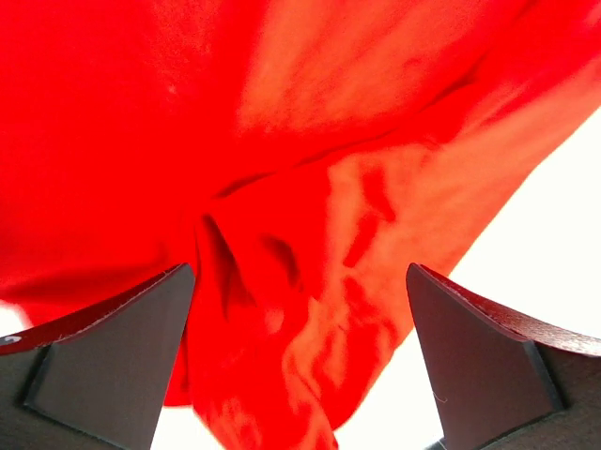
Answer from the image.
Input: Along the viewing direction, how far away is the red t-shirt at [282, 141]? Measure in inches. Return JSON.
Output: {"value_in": 7.4}
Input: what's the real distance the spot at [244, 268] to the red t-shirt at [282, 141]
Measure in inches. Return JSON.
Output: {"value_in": 2.7}
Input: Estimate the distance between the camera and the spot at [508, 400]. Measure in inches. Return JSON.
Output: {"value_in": 3.0}
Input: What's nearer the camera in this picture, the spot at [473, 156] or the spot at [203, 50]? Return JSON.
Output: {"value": "spot at [203, 50]"}
